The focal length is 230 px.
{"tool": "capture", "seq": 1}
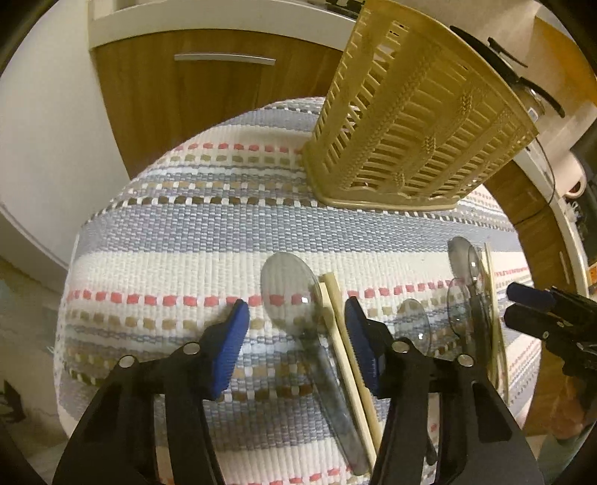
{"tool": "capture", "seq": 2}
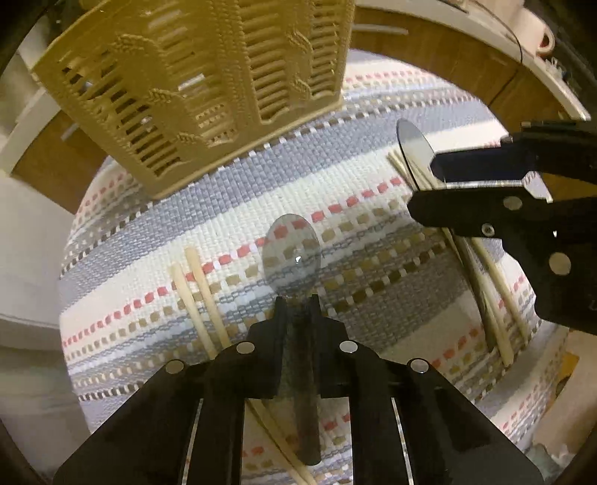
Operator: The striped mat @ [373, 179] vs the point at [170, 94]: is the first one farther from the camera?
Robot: Yes
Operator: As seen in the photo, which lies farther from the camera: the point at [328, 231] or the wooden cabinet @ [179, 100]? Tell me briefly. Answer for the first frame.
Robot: Probably the wooden cabinet @ [179, 100].
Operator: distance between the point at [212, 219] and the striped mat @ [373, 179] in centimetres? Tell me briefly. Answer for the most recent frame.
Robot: roughly 11.3 cm
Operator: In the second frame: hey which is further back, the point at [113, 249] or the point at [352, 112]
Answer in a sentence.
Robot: I think the point at [352, 112].
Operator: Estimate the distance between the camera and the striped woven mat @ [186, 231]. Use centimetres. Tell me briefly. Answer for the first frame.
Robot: Roughly 13.6 cm from the viewpoint.
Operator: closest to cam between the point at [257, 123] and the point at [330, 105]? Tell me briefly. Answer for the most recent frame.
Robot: The point at [257, 123], I think.
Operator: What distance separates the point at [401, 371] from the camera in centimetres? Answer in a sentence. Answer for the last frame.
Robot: I'd say 6.6 cm.
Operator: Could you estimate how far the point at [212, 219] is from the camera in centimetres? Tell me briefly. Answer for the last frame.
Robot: 14.2 cm.
